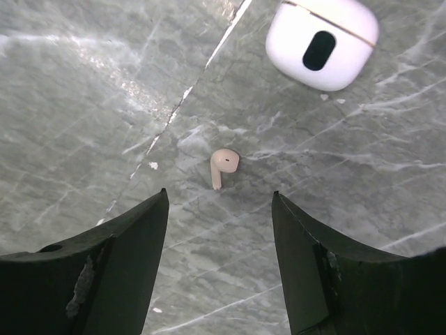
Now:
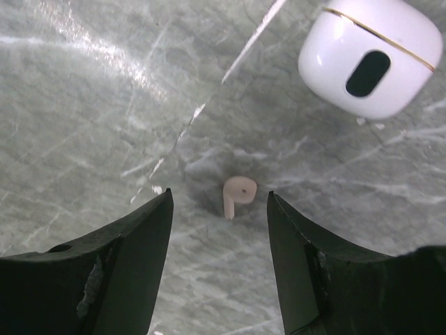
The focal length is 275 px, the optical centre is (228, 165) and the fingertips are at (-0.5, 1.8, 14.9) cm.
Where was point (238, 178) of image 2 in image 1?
[222, 151]
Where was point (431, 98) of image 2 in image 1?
[381, 75]
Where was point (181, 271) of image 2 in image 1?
[176, 245]
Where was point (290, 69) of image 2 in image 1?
[261, 54]
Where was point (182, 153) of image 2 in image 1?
[174, 130]
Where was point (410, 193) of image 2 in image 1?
[374, 161]
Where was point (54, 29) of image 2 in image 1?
[68, 28]
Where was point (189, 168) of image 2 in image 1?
[181, 144]
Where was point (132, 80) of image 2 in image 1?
[132, 68]
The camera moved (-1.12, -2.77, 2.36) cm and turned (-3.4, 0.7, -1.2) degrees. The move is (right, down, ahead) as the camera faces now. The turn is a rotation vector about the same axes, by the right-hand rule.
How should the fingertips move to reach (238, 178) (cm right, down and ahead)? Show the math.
Same point in image 1: (222, 151)
Lens distortion: small
Without the rotation = (222, 151) rotated by (3.4, -0.7, 1.2) degrees = (219, 134)
Shift in y = 134 - 178 = -44 px
Pixels from centre = 134 - 165 = -31 px
Depth = (focal length · move down - pixels from centre · move ahead) / shift = (275 · (-2.77) - (-31) · 2.36) / (-44) = (-761.75 - (-73.16)) / (-44) = -688.59 / (-44) = 15.6 cm
Right of the camera = (x - centre x) · depth / focal length = (238 - 228) · 15.6 / 275 = 0.6 cm
Down from the camera = (y - centre y) · depth / focal length = (178 - 165) · 15.6 / 275 = 0.7 cm
Offset = (right, down, depth) - fingertips = (0.6, 0.7, 15.6) - (-0.5, 1.8, 14.9) = (1.1, -1.1, 0.7) cm
Is that point where the fingertips would close? maybe
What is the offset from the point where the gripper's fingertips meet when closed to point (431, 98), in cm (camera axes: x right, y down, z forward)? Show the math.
Same point in image 1: (381, 75)
Lens distortion: small
Without the rotation = (381, 75) rotated by (3.4, -0.7, 1.2) degrees = (382, 61)
Shift in x = 382 - 431 = -49 px
Pixels from centre = 382 - 228 = 154 px
Depth = (focal length · move right - pixels from centre · move ahead) / shift = (275 · (-1.12) - 154 · 2.36) / (-49) = (-308 - 363.44) / (-49) = -671.44 / (-49) = 13.7 cm
Right of the camera ≈ 10.3 cm
Down from the camera ≈ -3.4 cm
Offset = (right, down, depth) - fingertips = (10.3, -3.4, 13.7) - (-0.5, 1.8, 14.9) = (10.8, -5.2, -1.2) cm
Is that point where the fingertips would close? no
